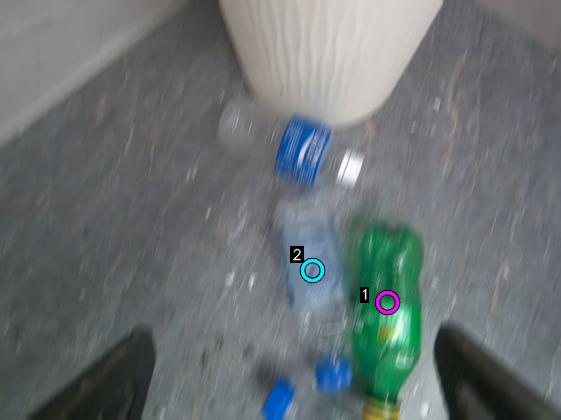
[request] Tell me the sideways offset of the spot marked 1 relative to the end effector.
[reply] 8.3 cm to the right
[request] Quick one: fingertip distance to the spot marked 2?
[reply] 17.4 cm
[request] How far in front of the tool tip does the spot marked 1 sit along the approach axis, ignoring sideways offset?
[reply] 12.0 cm
